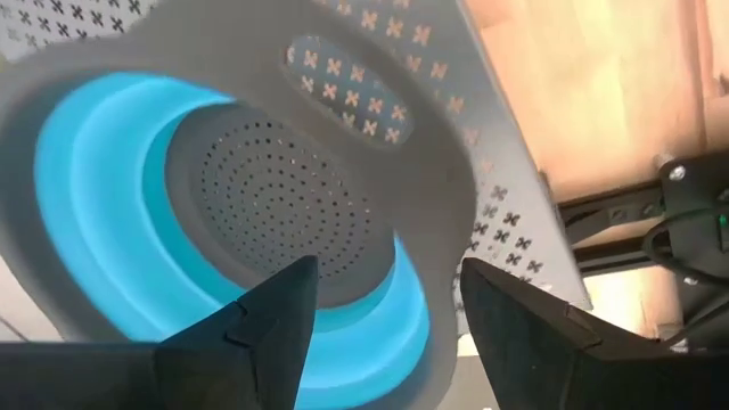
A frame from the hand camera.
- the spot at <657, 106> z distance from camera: 0.27 meters
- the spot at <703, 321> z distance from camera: 0.32 meters
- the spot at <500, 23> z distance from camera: 0.27 meters
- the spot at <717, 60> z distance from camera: 0.25 meters
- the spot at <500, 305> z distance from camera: 0.08 meters
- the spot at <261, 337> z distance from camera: 0.06 meters
